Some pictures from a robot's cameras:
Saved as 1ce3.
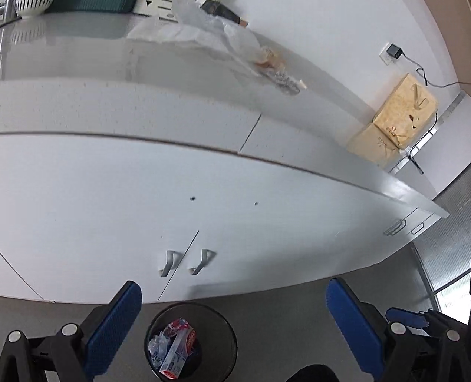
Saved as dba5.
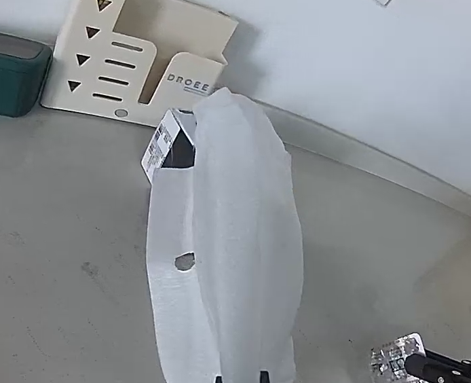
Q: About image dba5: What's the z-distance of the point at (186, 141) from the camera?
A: 40.3 cm.
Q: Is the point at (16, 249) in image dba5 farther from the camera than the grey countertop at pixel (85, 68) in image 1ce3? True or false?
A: True.
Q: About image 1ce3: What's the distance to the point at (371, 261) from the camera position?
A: 126.4 cm.
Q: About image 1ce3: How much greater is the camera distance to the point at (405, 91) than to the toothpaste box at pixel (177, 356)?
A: 24.4 cm.
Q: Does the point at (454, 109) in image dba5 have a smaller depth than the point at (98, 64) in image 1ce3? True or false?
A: False.
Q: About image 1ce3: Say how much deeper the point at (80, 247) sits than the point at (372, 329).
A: 25.0 cm.
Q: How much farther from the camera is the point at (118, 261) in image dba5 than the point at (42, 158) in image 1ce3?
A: 19.8 cm.
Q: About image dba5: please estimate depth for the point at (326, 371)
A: 36.9 cm.
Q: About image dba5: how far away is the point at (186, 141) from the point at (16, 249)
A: 18.5 cm.
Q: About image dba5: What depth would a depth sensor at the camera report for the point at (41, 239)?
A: 33.2 cm.
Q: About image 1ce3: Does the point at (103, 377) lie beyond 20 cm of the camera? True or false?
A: True.
